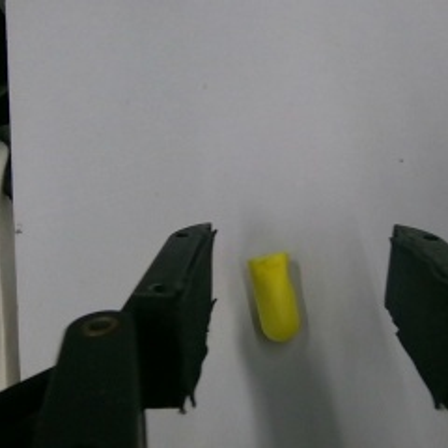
Length of the yellow earplug (longest side)?
0.024 m
Width across the yellow earplug, please.
0.011 m
